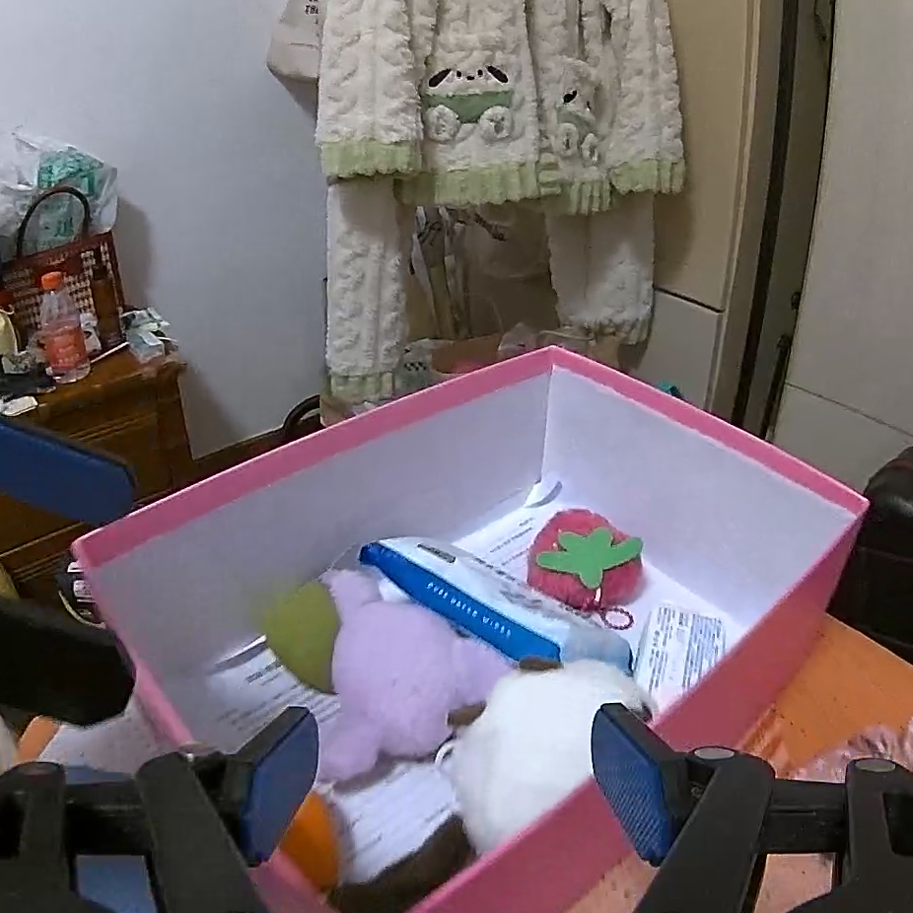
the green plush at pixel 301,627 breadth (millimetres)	33
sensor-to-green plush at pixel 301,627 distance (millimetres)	342
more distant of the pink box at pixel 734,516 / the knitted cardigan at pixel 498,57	knitted cardigan
